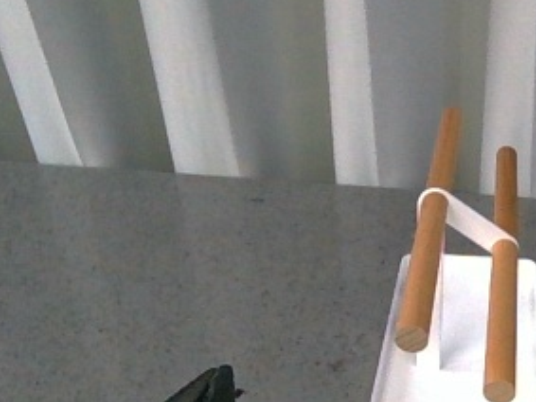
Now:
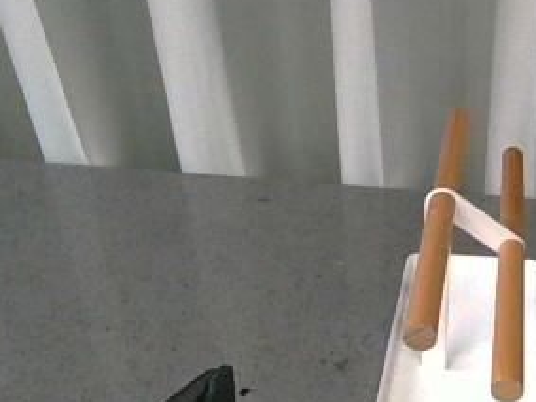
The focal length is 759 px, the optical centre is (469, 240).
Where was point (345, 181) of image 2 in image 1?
[340, 181]
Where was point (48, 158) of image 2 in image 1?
[42, 159]
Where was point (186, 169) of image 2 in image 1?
[180, 170]
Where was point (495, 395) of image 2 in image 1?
[487, 396]
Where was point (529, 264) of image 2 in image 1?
[523, 264]
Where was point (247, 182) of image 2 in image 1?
[241, 183]
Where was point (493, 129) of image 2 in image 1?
[487, 128]
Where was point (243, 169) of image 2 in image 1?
[237, 170]
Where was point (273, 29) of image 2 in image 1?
[267, 29]
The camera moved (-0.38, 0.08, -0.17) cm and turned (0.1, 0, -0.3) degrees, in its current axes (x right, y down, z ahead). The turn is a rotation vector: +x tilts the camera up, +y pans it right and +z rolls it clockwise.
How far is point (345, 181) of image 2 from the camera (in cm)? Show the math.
Match in image 1: (340, 181)
Lens distortion: small
With the camera's turn undone = (340, 181) rotated by (-0.1, 0, 0.3) degrees = (340, 182)
Parallax in x = 340 - 345 = -5 px, too small to triangulate
Depth ~ 73.9 cm
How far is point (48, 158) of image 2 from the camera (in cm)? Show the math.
Match in image 1: (42, 159)
Lens distortion: small
With the camera's turn undone = (42, 159) rotated by (-0.1, 0, 0.3) degrees = (43, 158)
Parallax in x = 43 - 48 = -5 px, too small to triangulate
Depth ~ 76.6 cm
